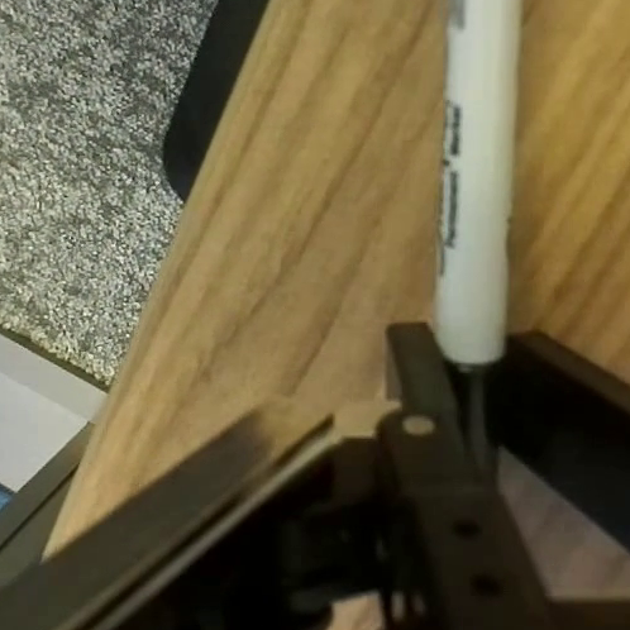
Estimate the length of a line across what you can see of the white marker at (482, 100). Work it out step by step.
Physical size ~ 1.1 cm
Edge pixels: (446, 99), (515, 102)
Size in the image = sqrt((515 - 446)**2 + (102 - 99)**2) = 69 px
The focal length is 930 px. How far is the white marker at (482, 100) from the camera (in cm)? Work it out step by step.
Distance = focal length * physical size / size in the image = 930 * 1.1 / 69 = 14.8 cm
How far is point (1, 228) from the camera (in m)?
1.00
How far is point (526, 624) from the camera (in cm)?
8.3
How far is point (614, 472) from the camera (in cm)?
12.6
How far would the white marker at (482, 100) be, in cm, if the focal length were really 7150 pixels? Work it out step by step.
Distance = focal length * physical size / size in the image = 7150 * 1.1 / 69 = 114.0 cm
